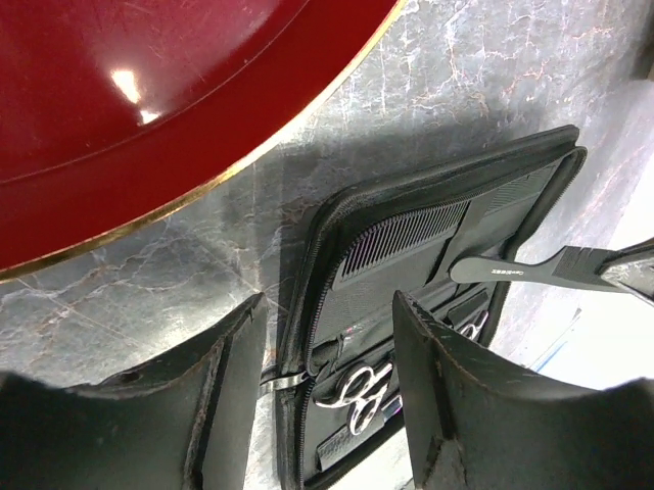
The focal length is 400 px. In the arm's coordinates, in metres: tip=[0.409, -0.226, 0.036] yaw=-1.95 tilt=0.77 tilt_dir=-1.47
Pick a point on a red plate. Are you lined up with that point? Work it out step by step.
Red plate: at (153, 102)
Spot straight below the gripper: (286, 265)
Gap right in the picture ≈ -0.040 m
Gap up in the picture ≈ 0.072 m
Picture right, in the arm's axes = (cos(yaw), sin(yaw)) = (cos(-1.95), sin(-1.95)) = (-0.370, -0.929)
Picture up, in the arm's axes = (-sin(yaw), cos(yaw)) = (0.929, -0.370)
Move = gap right · picture right + gap up · picture up = -0.040 · (-0.370, -0.929) + 0.072 · (0.929, -0.370) = (0.082, 0.011) m
New position = tip + move = (0.409, -0.226) + (0.082, 0.011) = (0.491, -0.215) m
Length of the move = √(0.082² + 0.011²) = 0.083 m
Lined up (within 0.02 m)? 0.083 ≥ 0.02, so no
